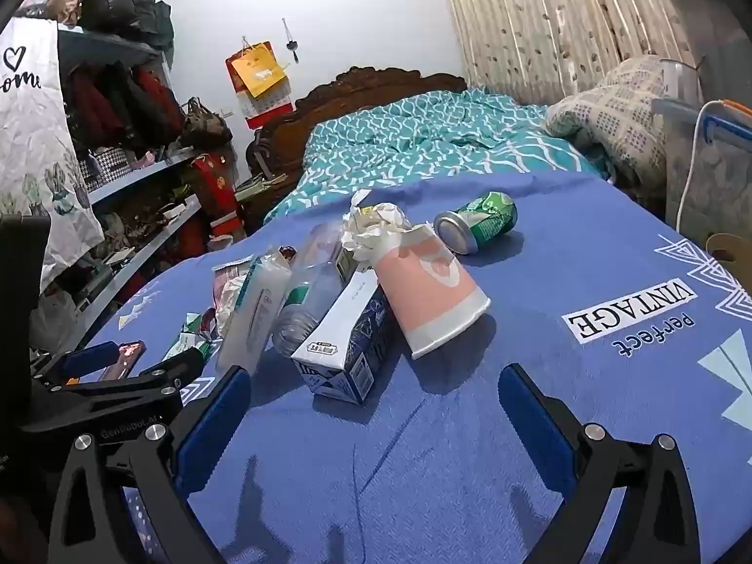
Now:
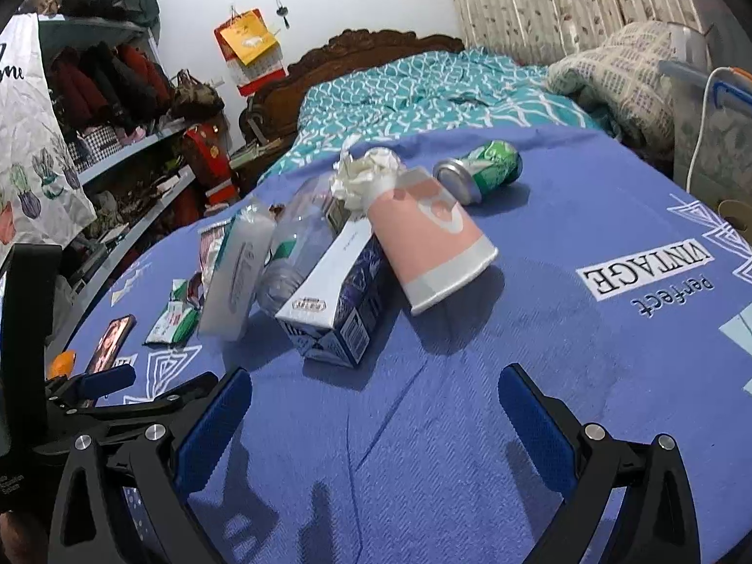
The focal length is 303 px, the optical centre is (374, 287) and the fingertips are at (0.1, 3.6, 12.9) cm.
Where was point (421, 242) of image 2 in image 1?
[422, 295]
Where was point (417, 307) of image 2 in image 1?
[417, 352]
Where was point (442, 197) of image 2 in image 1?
[442, 254]
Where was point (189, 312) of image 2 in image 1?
[201, 345]
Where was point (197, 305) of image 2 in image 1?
[209, 339]
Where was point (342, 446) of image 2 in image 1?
[349, 472]
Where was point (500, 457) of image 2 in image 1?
[487, 482]
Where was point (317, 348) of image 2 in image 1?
[326, 386]
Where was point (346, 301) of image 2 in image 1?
[355, 346]
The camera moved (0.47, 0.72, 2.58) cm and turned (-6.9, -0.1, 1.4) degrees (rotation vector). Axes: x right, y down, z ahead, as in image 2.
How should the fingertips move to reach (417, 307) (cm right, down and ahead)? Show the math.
Same point in image 1: (417, 352)
Lens distortion: small
With the camera's turn undone = (417, 352) rotated by (6.9, 0.1, -1.4) degrees = (418, 314)
Parallax in y = 314 - 307 = 7 px, too small to triangulate
Depth by eye ≈ 17.3 cm
Right of the camera = (x - centre x) · depth / focal length = (417 - 374) · 17.3 / 303 = 2.5 cm
Down from the camera = (y - centre y) · depth / focal length = (307 - 287) · 17.3 / 303 = 1.1 cm
From the fingertips = (right, down, depth) - fingertips = (2.5, 1.1, 17.3) - (0.1, 3.6, 12.9) = (2.4, -2.5, 4.4) cm
Is that point where the fingertips would close? no
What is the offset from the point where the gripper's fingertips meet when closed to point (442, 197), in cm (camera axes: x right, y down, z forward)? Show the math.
Same point in image 1: (442, 254)
Lens distortion: too large to triangulate
Depth by eye ≈ 19.4 cm
Right of the camera ≈ 4.6 cm
Down from the camera ≈ -6.1 cm
From the fingertips = (right, down, depth) - fingertips = (4.6, -6.1, 19.4) - (0.1, 3.6, 12.9) = (4.5, -9.7, 6.5) cm
Is that point where the fingertips would close? no
